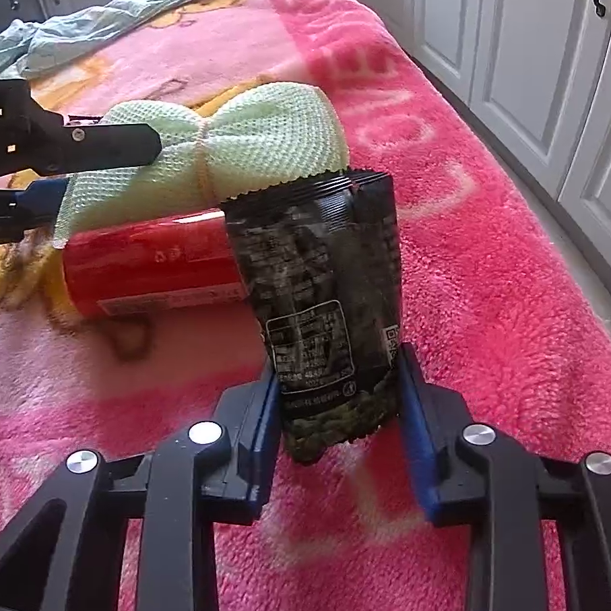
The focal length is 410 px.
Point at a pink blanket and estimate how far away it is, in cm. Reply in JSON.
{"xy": [343, 590], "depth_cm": 8.5}
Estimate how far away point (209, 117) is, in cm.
17.1
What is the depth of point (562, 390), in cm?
11.3
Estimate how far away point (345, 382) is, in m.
0.104
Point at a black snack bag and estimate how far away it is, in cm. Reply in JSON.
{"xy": [316, 250], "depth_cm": 9.7}
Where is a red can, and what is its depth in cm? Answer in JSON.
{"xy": [167, 262], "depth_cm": 13.2}
